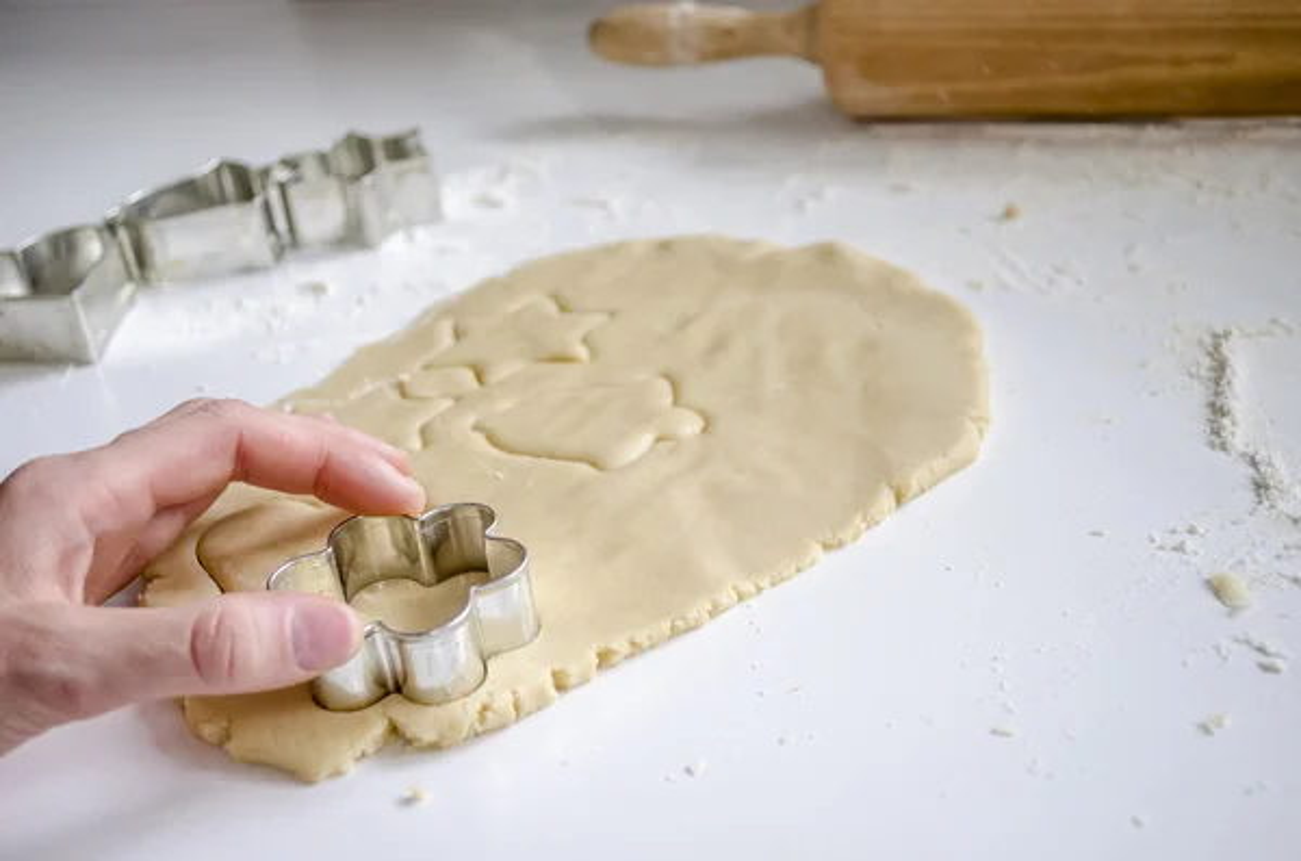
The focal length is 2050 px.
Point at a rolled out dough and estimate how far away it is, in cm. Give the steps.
Pixel: (619, 458)
Opposite edges: (150, 601), (963, 309)
Span in the image = √((963 - 150)² + (601 - 309)²) = 864 px
Real span ≈ 21.8 cm
Depth = focal length × real span / span in the image = 2050 × 21.8 / 864 = 51.7 cm
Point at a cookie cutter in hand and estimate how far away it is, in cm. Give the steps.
Pixel: (421, 564)
Opposite edges: (269, 588), (530, 580)
Span in the image = √((530 - 269)² + (588 - 580)²) = 261 px
Real span ≈ 5.7 cm
Depth = focal length × real span / span in the image = 2050 × 5.7 / 261 = 44.8 cm
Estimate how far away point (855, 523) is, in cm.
48.0
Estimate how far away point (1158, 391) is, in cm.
52.8
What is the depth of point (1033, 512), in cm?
48.6
